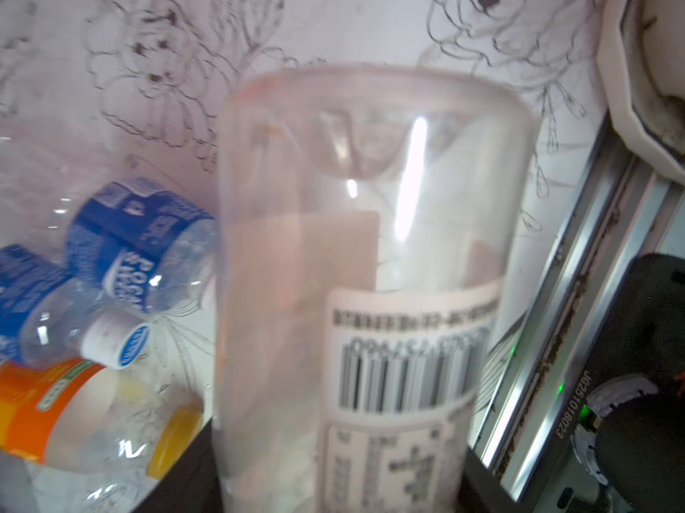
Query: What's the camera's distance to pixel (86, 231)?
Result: 13.5 cm
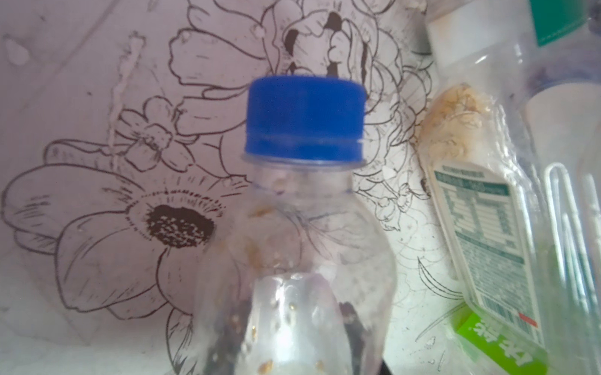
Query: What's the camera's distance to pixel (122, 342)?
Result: 9.5 cm
